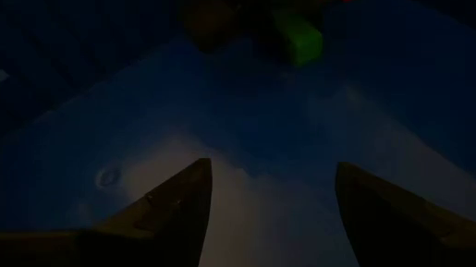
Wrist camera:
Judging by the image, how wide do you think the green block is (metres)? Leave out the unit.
0.031

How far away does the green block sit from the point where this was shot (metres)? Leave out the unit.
0.294

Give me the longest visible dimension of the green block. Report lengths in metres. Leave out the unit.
0.055

